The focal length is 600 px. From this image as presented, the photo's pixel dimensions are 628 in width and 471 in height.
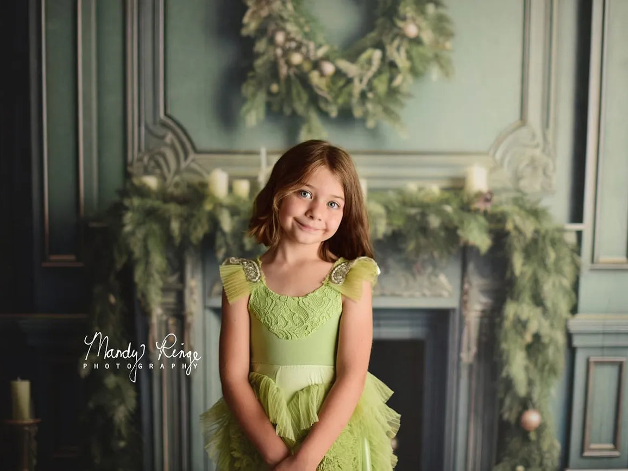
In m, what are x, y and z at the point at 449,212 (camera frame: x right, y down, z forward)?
(0.49, -0.08, 2.16)

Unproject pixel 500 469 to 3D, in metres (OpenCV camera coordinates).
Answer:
(0.72, 0.91, 2.32)

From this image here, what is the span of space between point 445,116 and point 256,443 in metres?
1.52

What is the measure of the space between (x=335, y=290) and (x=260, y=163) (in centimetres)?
106

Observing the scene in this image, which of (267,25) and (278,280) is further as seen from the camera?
(267,25)

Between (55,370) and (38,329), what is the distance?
179mm

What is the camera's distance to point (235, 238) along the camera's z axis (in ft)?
7.15

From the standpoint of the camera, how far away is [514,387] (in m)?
2.25

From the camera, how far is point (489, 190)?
2.23 metres

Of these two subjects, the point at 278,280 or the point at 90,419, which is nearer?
the point at 278,280

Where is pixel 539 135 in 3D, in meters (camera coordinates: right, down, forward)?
(0.88, -0.39, 2.32)

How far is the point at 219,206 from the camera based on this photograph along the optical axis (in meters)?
2.15

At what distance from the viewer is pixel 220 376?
1.32 metres

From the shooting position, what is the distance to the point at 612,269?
2.33 meters

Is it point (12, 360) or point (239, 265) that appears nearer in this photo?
point (239, 265)

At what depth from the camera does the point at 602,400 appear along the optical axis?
2356 millimetres

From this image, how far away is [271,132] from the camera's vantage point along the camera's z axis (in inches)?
90.3

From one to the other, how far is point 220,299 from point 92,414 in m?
0.66

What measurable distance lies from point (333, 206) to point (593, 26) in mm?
1569

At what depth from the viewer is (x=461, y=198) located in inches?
87.2

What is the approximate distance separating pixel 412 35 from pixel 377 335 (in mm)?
1160
